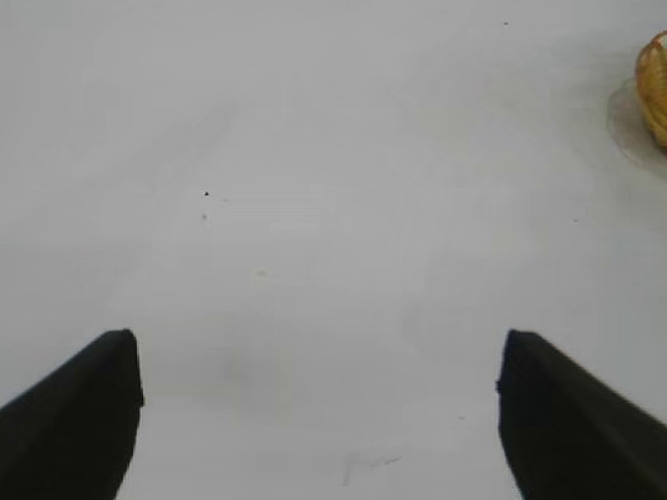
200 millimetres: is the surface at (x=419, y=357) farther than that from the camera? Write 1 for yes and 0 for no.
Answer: 1
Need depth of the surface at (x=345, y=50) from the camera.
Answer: 511 millimetres
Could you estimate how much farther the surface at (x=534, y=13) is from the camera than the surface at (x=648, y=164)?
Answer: 92 millimetres
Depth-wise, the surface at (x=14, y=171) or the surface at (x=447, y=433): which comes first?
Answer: the surface at (x=447, y=433)
